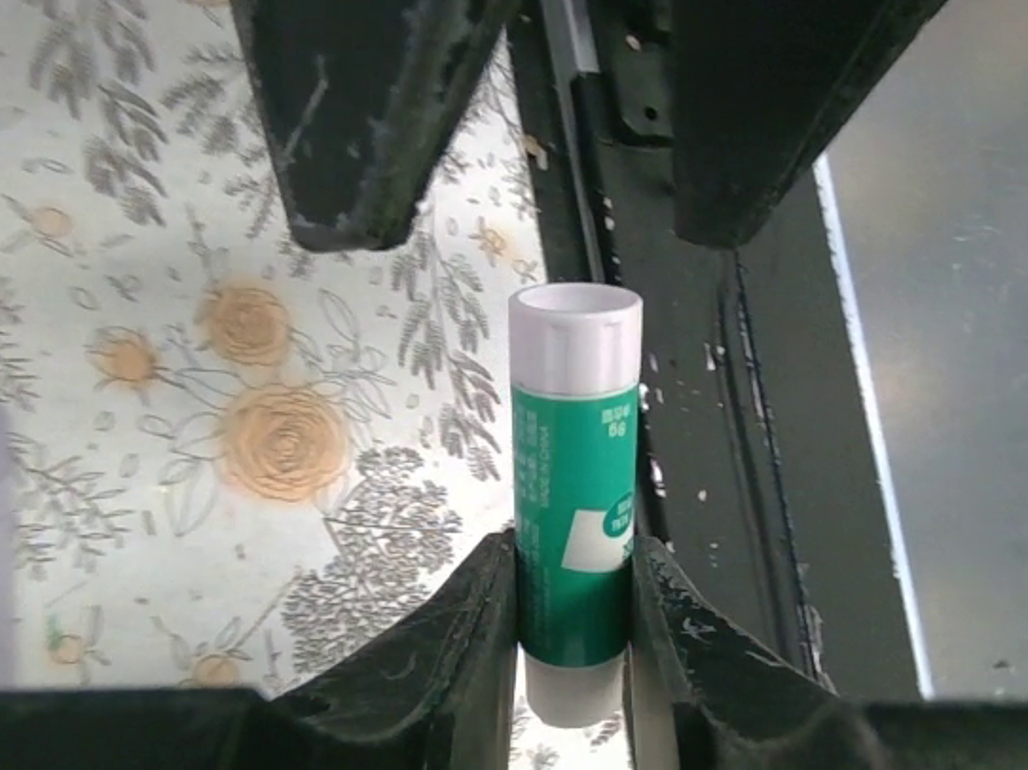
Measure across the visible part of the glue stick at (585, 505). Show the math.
Physical size ≈ 1.8 cm
Endpoints: (516, 505), (632, 505)
Size in the image = 632 − 516 = 116 px
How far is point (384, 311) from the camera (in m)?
0.296
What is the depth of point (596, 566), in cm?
12.8
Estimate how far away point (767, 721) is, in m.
0.071
